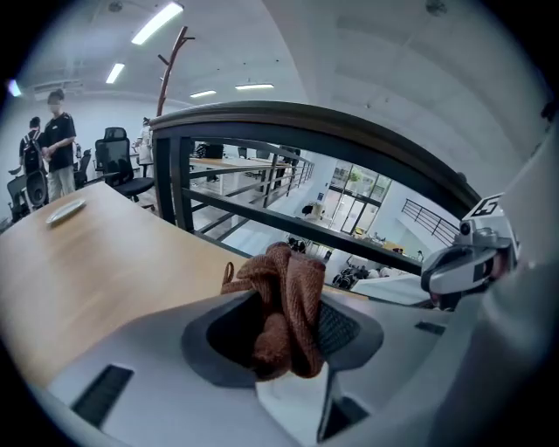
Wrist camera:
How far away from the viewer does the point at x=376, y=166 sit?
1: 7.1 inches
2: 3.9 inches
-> 1
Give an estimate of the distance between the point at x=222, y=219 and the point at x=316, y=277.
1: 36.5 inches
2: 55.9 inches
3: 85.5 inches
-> 1
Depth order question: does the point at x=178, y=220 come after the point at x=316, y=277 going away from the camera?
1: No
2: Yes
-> 2
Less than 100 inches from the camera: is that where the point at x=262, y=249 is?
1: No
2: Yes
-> 2
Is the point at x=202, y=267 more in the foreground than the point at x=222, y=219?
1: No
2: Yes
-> 2
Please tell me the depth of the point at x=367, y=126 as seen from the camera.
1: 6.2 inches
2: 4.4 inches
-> 1
